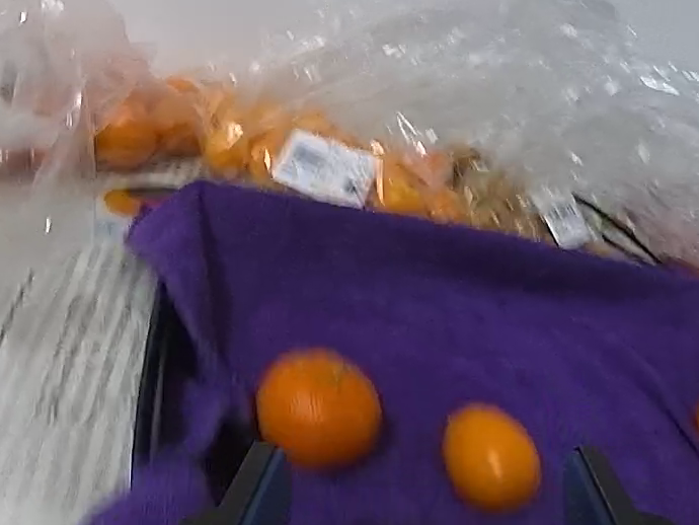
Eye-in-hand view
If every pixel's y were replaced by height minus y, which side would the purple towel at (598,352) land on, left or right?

Right

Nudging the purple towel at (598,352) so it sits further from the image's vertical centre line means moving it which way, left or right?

Right

